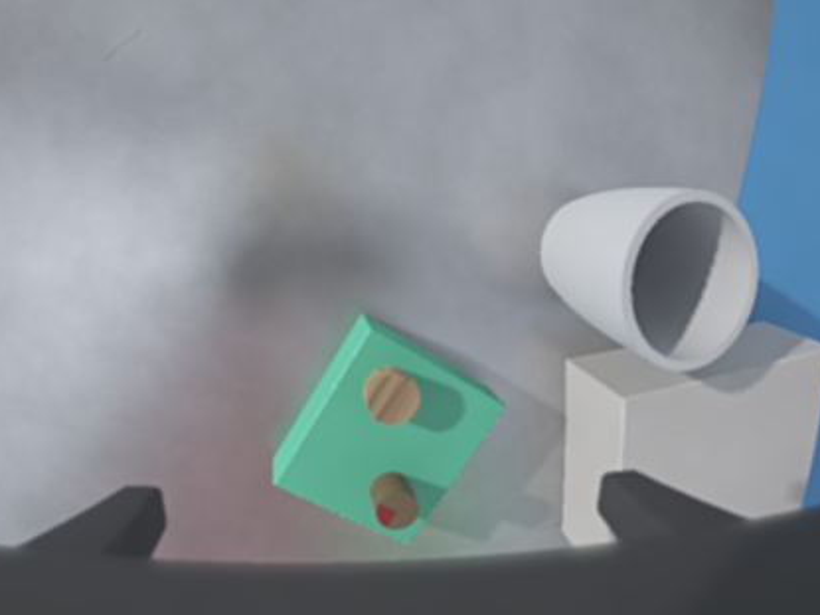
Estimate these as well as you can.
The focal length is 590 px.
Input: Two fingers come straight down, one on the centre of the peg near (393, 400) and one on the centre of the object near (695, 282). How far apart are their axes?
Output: 8.6 centimeters
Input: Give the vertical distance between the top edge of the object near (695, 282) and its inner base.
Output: 5.8 centimeters
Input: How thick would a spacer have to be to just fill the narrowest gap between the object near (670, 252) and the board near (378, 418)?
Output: 3.8 centimeters
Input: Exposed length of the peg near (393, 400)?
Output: 0.9 centimeters
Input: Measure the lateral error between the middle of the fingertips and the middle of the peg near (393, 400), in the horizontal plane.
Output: 2.1 centimeters
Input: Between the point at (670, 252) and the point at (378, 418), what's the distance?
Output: 11.2 centimeters
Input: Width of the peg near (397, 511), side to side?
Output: 1.4 centimeters
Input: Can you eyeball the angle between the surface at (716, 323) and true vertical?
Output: 1°
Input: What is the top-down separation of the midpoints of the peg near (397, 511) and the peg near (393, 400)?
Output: 3.6 centimeters
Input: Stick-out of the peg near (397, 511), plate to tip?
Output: 1.4 centimeters
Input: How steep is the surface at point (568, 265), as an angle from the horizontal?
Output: 85°
